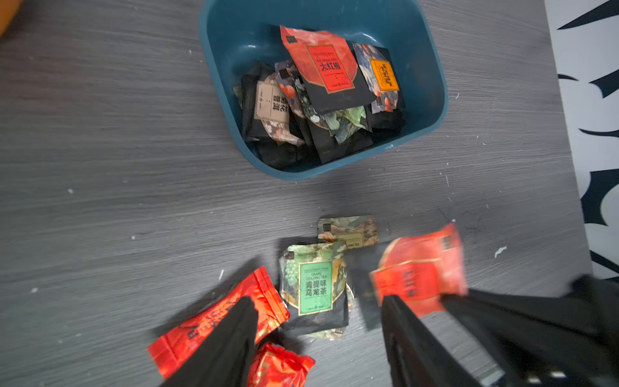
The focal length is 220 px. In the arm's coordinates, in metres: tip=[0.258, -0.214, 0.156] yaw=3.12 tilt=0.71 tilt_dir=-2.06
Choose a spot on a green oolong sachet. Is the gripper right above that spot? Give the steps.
Green oolong sachet: at (315, 284)
Where the gripper would land: (265, 259)
Error right in the image ≈ 0.052 m
Error up in the image ≈ -0.026 m
Image right, in the arm's axes = (cos(yaw), sin(yaw)) = (cos(3.12), sin(3.12)) = (-1.000, 0.022)
Image up, in the arm's axes = (-sin(yaw), cos(yaw)) = (-0.022, -1.000)
Move = error right × image right + error up × image up = 0.052 × (-1.000, 0.022) + (-0.026) × (-0.022, -1.000) = (-0.051, 0.027) m
Target = tip + move = (0.258, -0.214) + (-0.051, 0.027) = (0.207, -0.187) m
Length of the move = √((-0.051)² + 0.027²) = 0.058 m
Lined up (within 0.02 m)? 0.058 ≥ 0.02, so no
